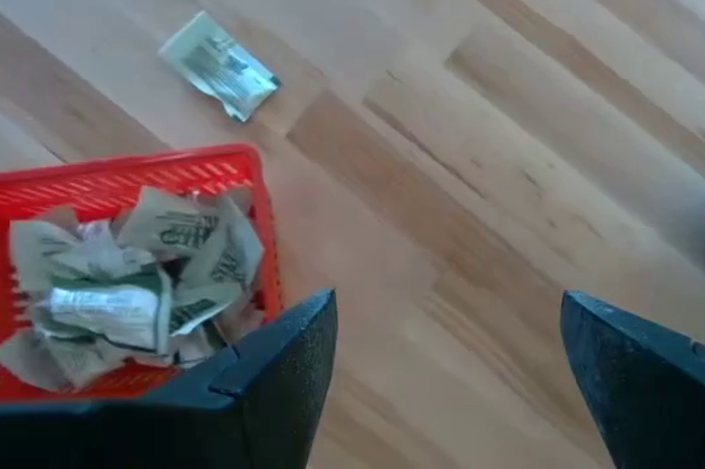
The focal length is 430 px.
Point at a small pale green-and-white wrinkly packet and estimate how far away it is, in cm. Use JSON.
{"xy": [203, 53], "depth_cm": 24.6}
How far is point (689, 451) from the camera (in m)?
0.064
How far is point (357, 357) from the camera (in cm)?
24.1
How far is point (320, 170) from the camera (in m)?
0.246
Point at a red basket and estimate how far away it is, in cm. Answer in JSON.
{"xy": [98, 185], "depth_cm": 20.1}
